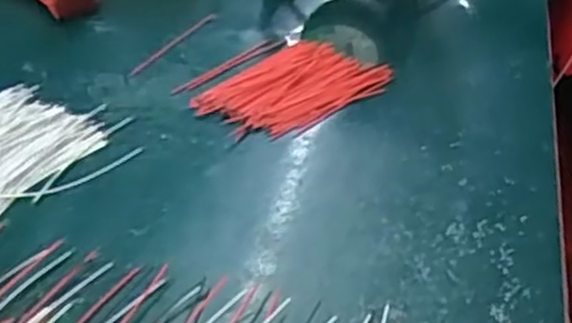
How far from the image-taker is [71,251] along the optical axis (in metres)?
0.397

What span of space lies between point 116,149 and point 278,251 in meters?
0.129

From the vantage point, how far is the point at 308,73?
0.497m

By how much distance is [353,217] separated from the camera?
1.346 ft

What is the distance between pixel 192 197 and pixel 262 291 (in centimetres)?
8.3

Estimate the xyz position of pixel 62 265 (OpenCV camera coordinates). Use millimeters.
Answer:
(-108, 50, 393)

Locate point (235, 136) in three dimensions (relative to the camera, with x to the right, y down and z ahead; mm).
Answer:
(-29, -15, 461)

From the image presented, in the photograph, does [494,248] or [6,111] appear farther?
[6,111]

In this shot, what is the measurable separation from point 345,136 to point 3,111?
20.6cm

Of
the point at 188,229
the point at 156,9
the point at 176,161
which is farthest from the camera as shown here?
the point at 156,9

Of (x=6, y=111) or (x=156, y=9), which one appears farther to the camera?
(x=156, y=9)

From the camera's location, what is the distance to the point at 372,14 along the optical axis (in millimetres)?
579

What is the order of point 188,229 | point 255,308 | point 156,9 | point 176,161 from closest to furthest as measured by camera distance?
point 255,308 < point 188,229 < point 176,161 < point 156,9

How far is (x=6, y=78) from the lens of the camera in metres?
0.515

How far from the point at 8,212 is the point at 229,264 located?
5.03 inches

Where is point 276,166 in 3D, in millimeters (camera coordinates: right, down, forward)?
(-5, 3, 442)

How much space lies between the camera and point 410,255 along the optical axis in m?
0.385

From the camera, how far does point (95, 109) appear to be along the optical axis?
1.597 feet

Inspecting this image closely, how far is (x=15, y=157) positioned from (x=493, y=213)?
26.8 centimetres

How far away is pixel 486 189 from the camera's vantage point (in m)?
0.414

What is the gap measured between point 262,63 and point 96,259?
17.6 cm

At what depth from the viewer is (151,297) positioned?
37.6 centimetres

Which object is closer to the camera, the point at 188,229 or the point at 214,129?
the point at 188,229
